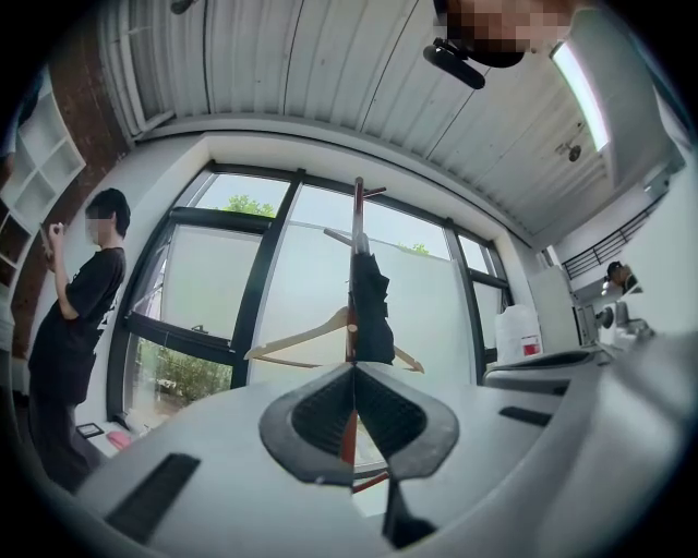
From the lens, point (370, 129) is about 118 centimetres away.
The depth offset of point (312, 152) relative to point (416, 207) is -45 centimetres.
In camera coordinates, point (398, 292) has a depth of 117 centimetres.
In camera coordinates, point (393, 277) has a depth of 121 centimetres.
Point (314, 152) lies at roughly 115 centimetres from the camera.
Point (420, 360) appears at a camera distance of 102 centimetres.
